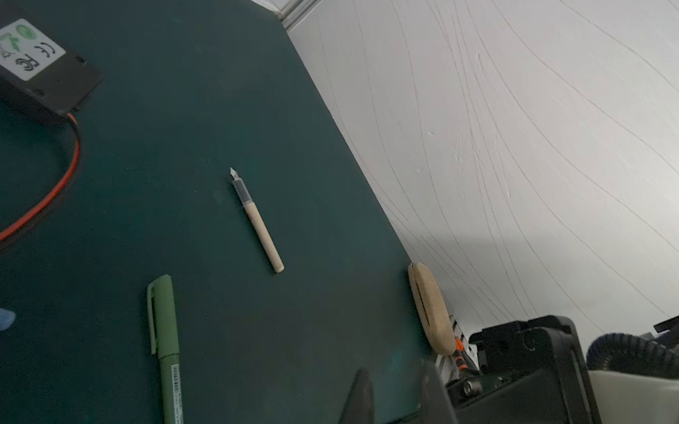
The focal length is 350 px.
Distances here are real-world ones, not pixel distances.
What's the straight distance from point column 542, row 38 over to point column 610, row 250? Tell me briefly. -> Estimated: 15.2 inches.
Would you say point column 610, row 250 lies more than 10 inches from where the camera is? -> Yes.
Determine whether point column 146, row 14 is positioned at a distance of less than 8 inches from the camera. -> No.
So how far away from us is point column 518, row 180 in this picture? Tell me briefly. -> Looks like 25.3 inches.
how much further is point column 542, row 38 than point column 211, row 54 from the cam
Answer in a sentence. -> The gap is 3.0 inches.
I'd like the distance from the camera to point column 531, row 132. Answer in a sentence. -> I'd say 24.4 inches.
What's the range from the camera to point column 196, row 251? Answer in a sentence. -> It's 13.7 inches away.
